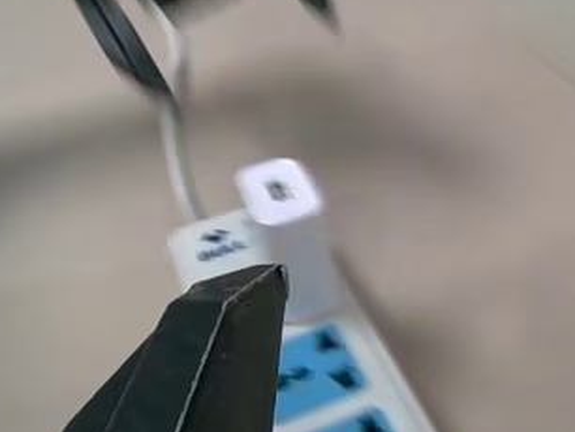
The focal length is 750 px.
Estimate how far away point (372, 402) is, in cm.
22.6
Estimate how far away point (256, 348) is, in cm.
8.5
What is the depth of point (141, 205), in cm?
36.1
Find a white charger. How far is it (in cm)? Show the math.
Pixel: (282, 198)
Endpoints: (268, 162), (325, 314)
Size in the image = √((325 - 268)² + (314 - 162)²) = 162 px
Actual size ≈ 5.6 cm
Depth = focal length × actual size / size in the image = 750 × 5.6 / 162 = 25.9 cm
